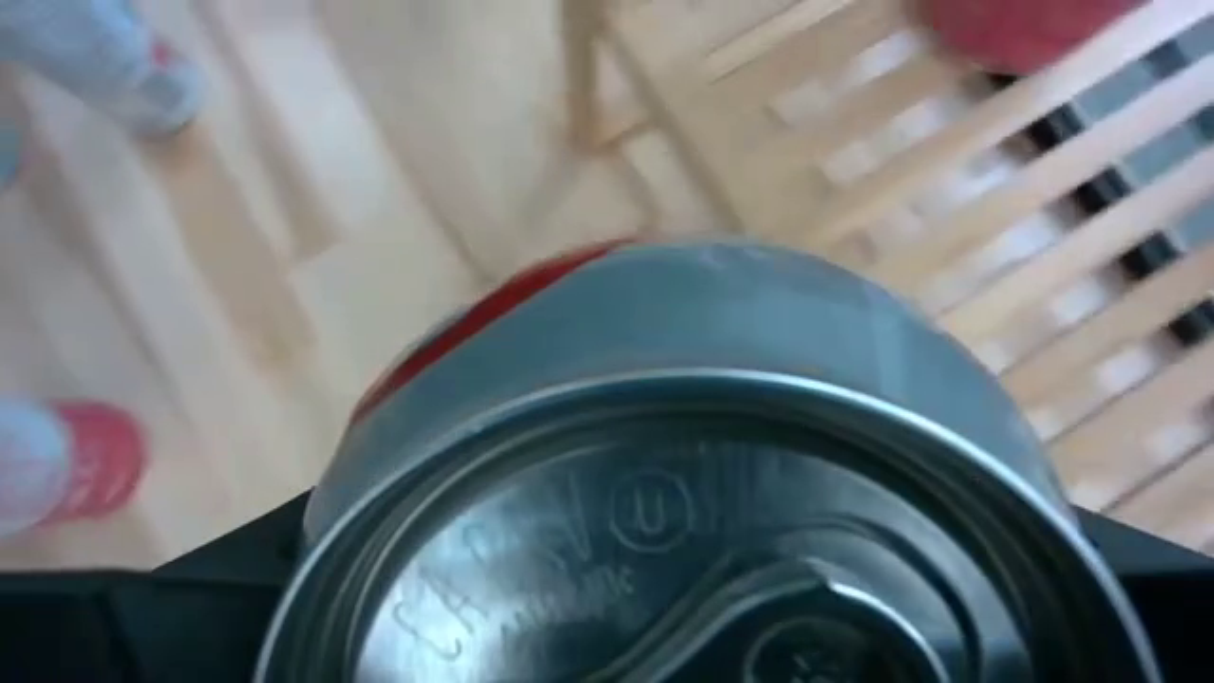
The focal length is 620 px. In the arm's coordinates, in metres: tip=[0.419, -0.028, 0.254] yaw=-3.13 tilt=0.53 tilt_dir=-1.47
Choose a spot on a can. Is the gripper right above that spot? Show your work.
Can: pixel (689, 475)
Where the gripper would land: (663, 441)
Offset right in the image ~ 0.000 m
Offset up in the image ~ -0.003 m
Image right, in the arm's axes = (cos(yaw), sin(yaw)) = (cos(-3.13), sin(-3.13)) = (-1.000, -0.012)
Image up, in the arm's axes = (-sin(yaw), cos(yaw)) = (0.012, -1.000)
Move = offset right * image right + offset up * image up = 0.000 * (-1.000, -0.012) + (-0.003) * (0.012, -1.000) = (0.000, 0.003) m
Goal = tip + move = (0.419, -0.028) + (0.000, 0.003) = (0.419, -0.025) m
Distance to move = sqrt(0.000**2 + 0.003**2) = 0.003 m
Lined up (within 0.02 m)? 0.003 < 0.02, so yes
